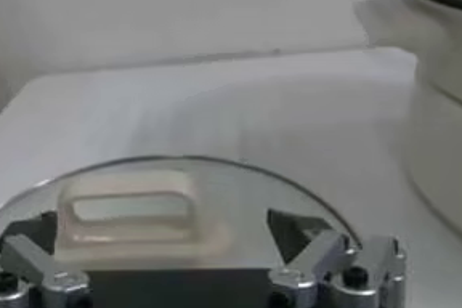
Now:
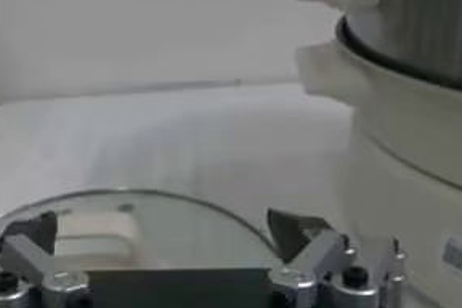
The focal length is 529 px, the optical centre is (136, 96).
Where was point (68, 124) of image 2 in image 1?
[105, 95]
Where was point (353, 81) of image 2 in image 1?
[425, 28]
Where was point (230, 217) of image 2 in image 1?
[282, 181]
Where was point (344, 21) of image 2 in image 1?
out of view
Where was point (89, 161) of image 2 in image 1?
[129, 130]
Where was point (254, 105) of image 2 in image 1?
[296, 73]
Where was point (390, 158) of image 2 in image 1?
out of view
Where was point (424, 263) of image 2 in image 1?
out of view
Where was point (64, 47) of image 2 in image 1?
[99, 18]
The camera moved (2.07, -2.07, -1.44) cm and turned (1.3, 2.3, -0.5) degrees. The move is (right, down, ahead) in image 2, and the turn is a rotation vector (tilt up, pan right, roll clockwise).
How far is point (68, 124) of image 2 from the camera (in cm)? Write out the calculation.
Match in image 1: (105, 95)
Lens distortion: small
Corrected for the turn = (105, 95) rotated by (-1.3, -2.3, 0.5) degrees = (84, 107)
Shift in y = 107 − 124 = -17 px
Pixels from centre = 107 − 96 = 11 px
Depth = (focal length × move down − pixels from centre × move ahead) ÷ shift = (529 × (-2.07) − 11 × (-1.44)) ÷ (-17) = (-1095.03 − (-15.84)) ÷ (-17) = -1079.19 ÷ (-17) = 63.5 cm
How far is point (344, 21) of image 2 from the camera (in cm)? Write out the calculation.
Match in image 1: out of view, so can't triangulate
Estimated depth ≈ 37.2 cm
